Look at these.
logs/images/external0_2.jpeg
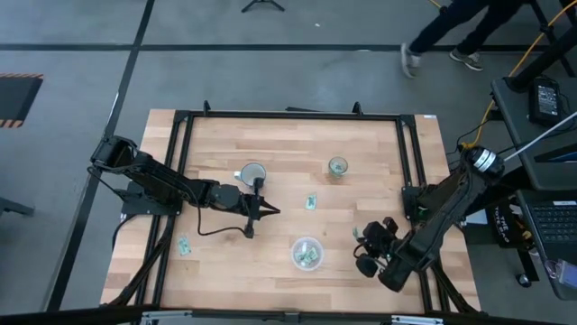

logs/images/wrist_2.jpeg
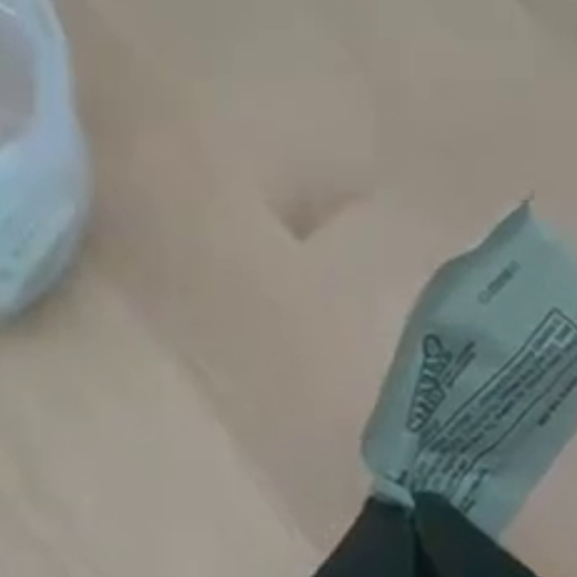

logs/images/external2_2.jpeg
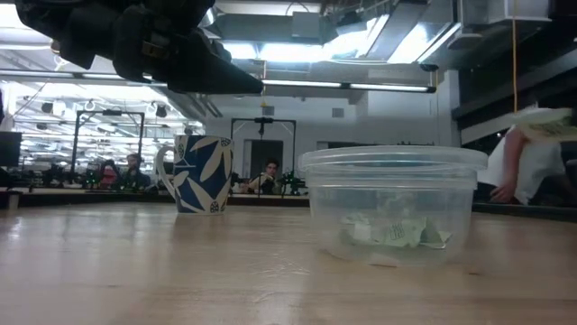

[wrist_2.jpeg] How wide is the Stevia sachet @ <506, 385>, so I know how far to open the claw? approx. 0.027 metres
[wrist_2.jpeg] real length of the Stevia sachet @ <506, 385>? approx. 0.041 metres
